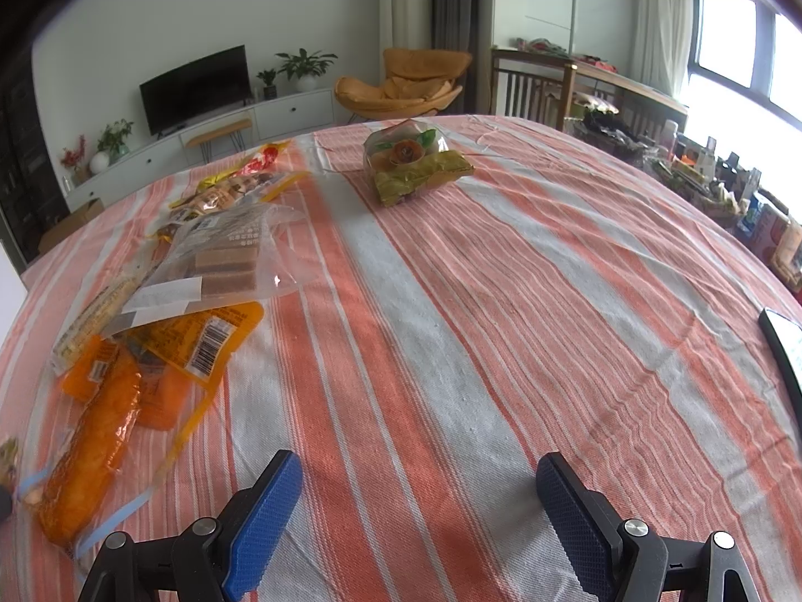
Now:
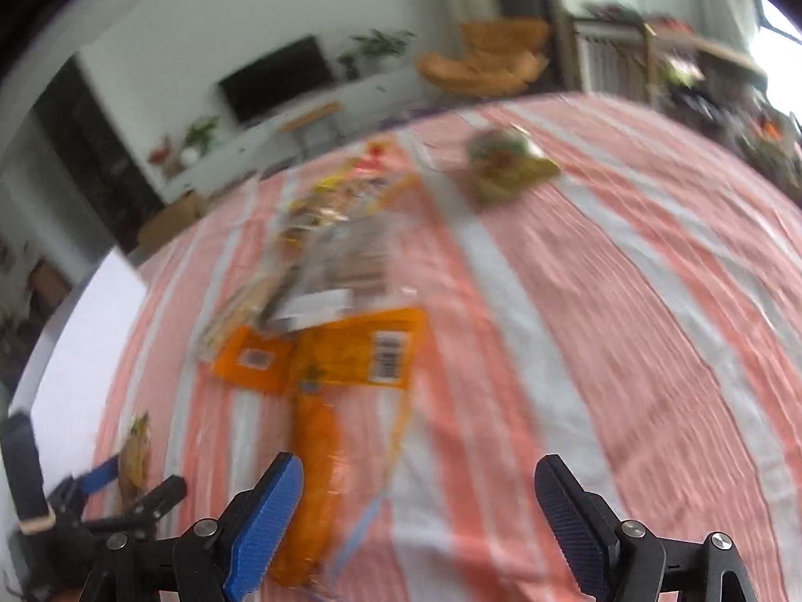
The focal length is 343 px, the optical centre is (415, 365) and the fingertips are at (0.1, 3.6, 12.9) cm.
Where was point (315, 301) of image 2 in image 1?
[163, 292]
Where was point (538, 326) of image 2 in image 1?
[441, 331]
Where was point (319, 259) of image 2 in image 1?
[180, 248]
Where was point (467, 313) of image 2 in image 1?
[348, 315]
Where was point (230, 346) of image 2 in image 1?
[83, 357]
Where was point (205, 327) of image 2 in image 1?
[63, 335]
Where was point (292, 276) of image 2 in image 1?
[151, 272]
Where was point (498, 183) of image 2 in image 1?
[398, 176]
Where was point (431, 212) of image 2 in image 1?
[319, 209]
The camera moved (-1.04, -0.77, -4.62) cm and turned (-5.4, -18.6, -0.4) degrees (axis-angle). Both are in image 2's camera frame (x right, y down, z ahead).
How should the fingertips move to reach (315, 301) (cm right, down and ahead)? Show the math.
Match in image 1: (163, 292)
Lens distortion: too large to triangulate
Depth ≈ 20.3 cm
Right of the camera ≈ -6.2 cm
Down from the camera ≈ -3.9 cm
Offset = (right, down, depth) - fingertips = (-6.2, -3.9, 20.3) - (0.1, 3.6, 12.9) = (-6.3, -7.5, 7.4) cm
Would closing now pinch that exact spot? no
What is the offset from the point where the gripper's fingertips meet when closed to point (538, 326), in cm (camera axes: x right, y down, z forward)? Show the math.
Match in image 1: (441, 331)
Lens distortion: small
Without the rotation = (441, 331) rotated by (5.4, 18.6, 0.4) degrees = (562, 294)
Disparity in y = 294 - 326 = -32 px
Pixels from centre = 294 - 365 = -71 px
Depth = (focal length × move down - pixels from centre × move ahead) / disparity = (343 × (-0.77) - (-71) × (-4.62)) / (-32) = (-264.11 - 328.02) / (-32) = -592.13 / (-32) = 18.5 cm
Right of the camera ≈ 7.0 cm
Down from the camera ≈ -2.2 cm
Offset = (right, down, depth) - fingertips = (7.0, -2.2, 18.5) - (0.1, 3.6, 12.9) = (6.9, -5.8, 5.6) cm
Would closing now pinch that exact spot? no
